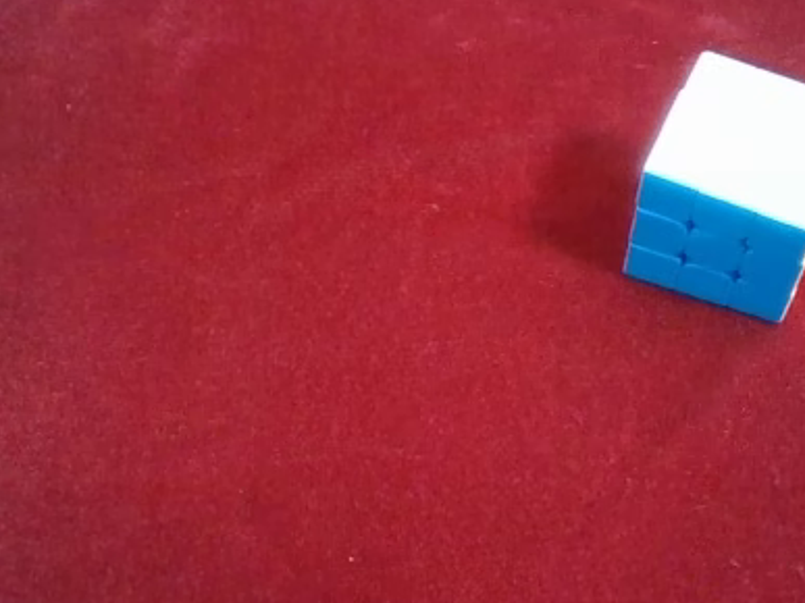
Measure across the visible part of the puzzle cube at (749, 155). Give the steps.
Real size ≈ 7.6 cm
Endpoints: (701, 298), (777, 76)
Size in the image = sqrt((777 - 701)^2 + (298 - 76)^2) = 235 px
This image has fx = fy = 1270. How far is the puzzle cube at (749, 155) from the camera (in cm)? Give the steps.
Depth = focal length * real size / size in the image = 1270 * 7.6 / 235 = 41.1 cm
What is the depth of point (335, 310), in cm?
42.5
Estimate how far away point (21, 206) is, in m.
0.45
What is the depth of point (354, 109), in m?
0.47
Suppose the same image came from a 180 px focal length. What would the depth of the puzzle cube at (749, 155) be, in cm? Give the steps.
Depth = focal length * real size / size in the image = 180 * 7.6 / 235 = 5.8 cm
